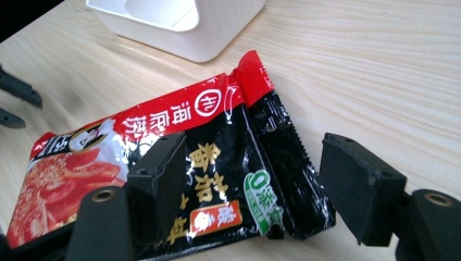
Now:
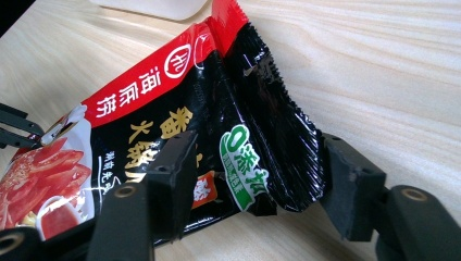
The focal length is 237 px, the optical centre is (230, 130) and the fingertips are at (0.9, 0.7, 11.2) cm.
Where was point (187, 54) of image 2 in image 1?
[217, 99]
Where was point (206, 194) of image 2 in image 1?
[232, 218]
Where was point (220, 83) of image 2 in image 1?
[246, 133]
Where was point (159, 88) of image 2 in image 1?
[189, 122]
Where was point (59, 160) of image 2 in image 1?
[96, 170]
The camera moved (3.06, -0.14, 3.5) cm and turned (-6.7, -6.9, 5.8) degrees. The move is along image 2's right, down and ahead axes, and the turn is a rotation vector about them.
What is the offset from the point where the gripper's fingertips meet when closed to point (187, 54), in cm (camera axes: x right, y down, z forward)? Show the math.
In image 1: (217, 99)
Lens distortion: small
With the camera's turn undone = (217, 99) rotated by (6.7, 6.9, -5.8) degrees = (241, 70)
Shift in x = 241 - 187 = 54 px
Pixels from centre = 241 - 230 = 11 px
Depth = (focal length * move right - pixels from centre * move ahead) / shift = (237 * 3.06 - 11 * 3.5) / 54 = (725.22 - 38.5) / 54 = 686.72 / 54 = 12.7 cm
Right of the camera = (x - centre x) * depth / focal length = (187 - 230) * 12.7 / 237 = -2.3 cm
Down from the camera = (y - centre y) * depth / focal length = (54 - 130) * 12.7 / 237 = -4.1 cm
Offset = (right, down, depth) - fingertips = (-2.3, -4.1, 12.7) - (0.9, 0.7, 11.2) = (-3.2, -4.8, 1.5) cm
Would closing now pinch that exact spot? no
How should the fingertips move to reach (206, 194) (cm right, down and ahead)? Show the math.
In image 1: (232, 218)
Lens distortion: small
With the camera's turn undone = (232, 218) rotated by (6.7, 6.9, -5.8) degrees = (267, 186)
Shift in x = 267 - 206 = 61 px
Pixels from centre = 267 - 230 = 37 px
Depth = (focal length * move right - pixels from centre * move ahead) / shift = (237 * 3.06 - 37 * 3.5) / 61 = (725.22 - 129.5) / 61 = 595.72 / 61 = 9.8 cm
Right of the camera = (x - centre x) * depth / focal length = (206 - 230) * 9.8 / 237 = -1.0 cm
Down from the camera = (y - centre y) * depth / focal length = (194 - 130) * 9.8 / 237 = 2.6 cm
Offset = (right, down, depth) - fingertips = (-1.0, 2.6, 9.8) - (0.9, 0.7, 11.2) = (-1.9, 1.9, -1.4) cm
Would closing now pinch that exact spot? maybe
